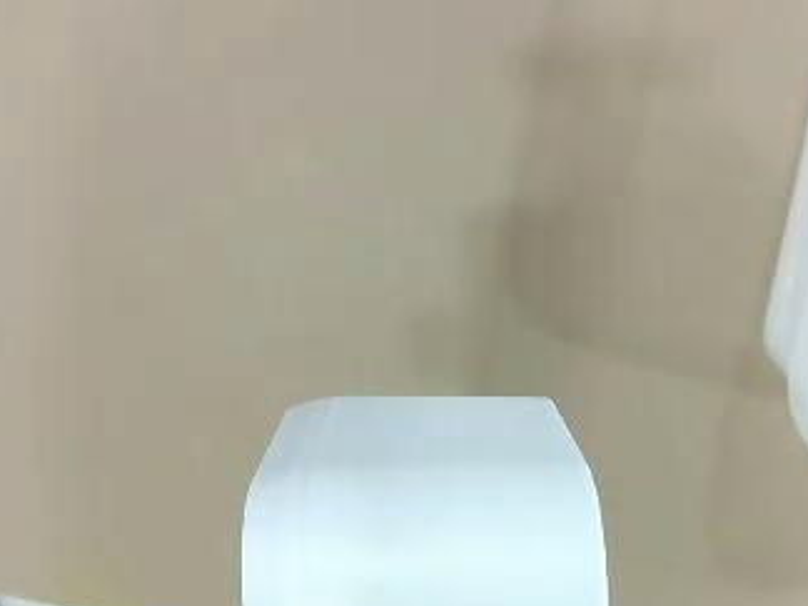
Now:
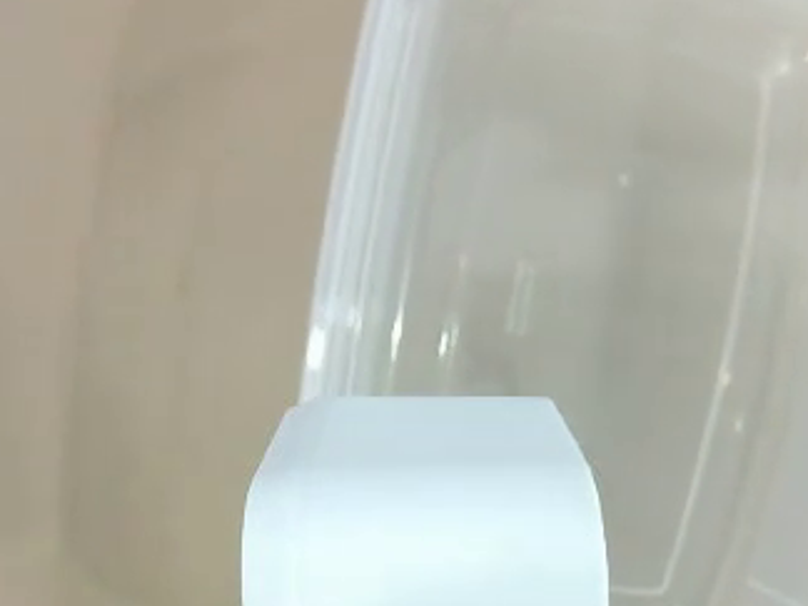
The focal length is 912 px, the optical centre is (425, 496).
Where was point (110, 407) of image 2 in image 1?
[562, 148]
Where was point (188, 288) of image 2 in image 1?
[646, 49]
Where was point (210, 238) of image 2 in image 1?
[668, 10]
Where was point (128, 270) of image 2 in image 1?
[590, 26]
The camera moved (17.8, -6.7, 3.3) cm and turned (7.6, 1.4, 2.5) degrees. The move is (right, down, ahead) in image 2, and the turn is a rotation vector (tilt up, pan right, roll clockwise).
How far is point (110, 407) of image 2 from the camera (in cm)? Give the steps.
Same point in image 1: (562, 148)
Lens distortion: too large to triangulate
Depth by eye ≈ 36.8 cm
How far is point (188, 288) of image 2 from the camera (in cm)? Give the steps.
Same point in image 1: (646, 49)
Lens distortion: too large to triangulate
Depth by eye ≈ 35.7 cm
